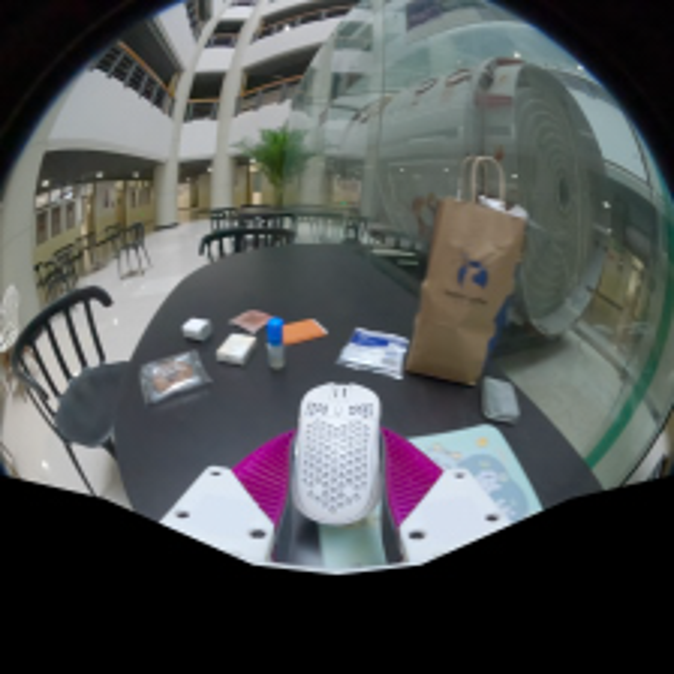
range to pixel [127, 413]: 27.7 centimeters
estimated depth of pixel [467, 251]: 31.3 centimeters
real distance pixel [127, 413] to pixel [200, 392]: 12.7 centimeters
